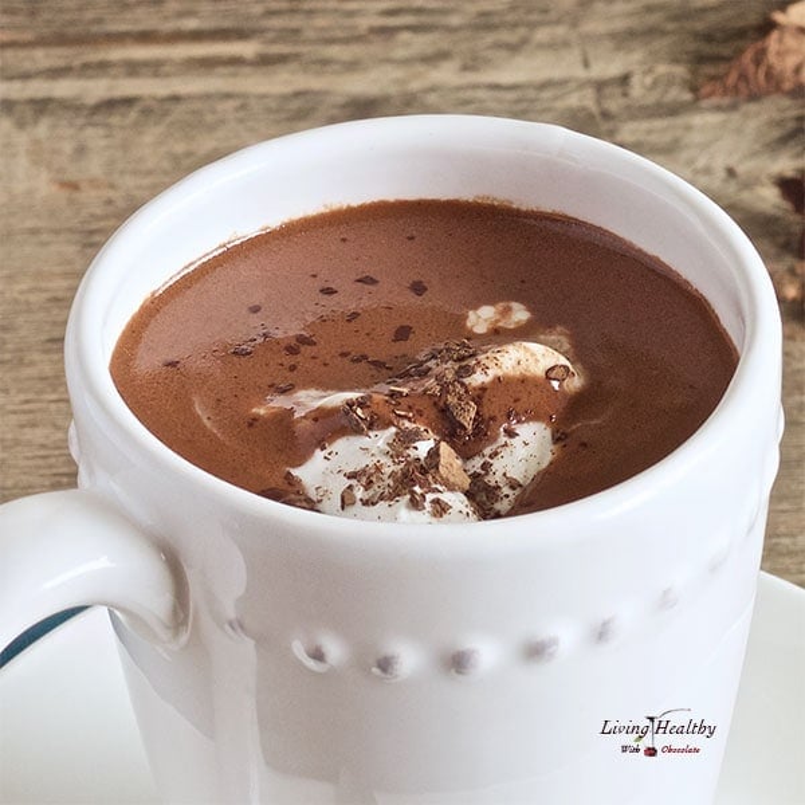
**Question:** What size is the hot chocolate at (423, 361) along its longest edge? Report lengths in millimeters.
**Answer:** close to 77 millimeters

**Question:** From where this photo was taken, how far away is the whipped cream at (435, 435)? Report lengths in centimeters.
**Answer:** The whipped cream at (435, 435) sits about 28.2 centimeters away.

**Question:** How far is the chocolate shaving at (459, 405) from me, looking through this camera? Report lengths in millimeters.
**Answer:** About 284 millimeters from the camera.

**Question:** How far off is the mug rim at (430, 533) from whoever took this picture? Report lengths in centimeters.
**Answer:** It's about 25.3 centimeters away.

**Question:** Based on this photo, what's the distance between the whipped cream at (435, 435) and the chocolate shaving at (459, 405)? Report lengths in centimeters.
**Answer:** Straight line: 0.5 centimeters.

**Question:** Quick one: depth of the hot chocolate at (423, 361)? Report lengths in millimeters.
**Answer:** The depth is 296 millimeters.

